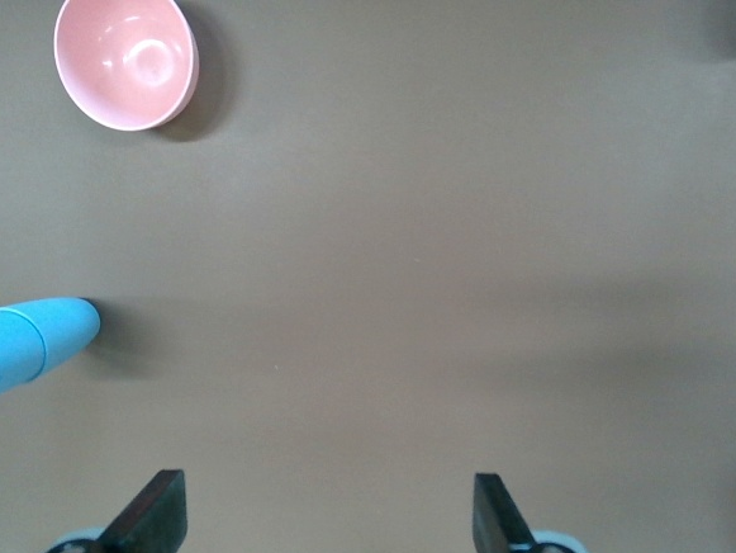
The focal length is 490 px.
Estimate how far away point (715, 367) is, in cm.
52.1
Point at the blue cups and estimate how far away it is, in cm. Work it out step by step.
Pixel: (22, 349)
Opposite edges: (14, 304), (33, 379)
Apparent size = sqrt((33 - 14)^2 + (379 - 304)^2) = 77 px
Actual size: about 7.5 cm
Depth = focal length * actual size / apparent size = 490 * 7.5 / 77 = 47.7 cm
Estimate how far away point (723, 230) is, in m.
0.49
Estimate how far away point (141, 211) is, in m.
0.54
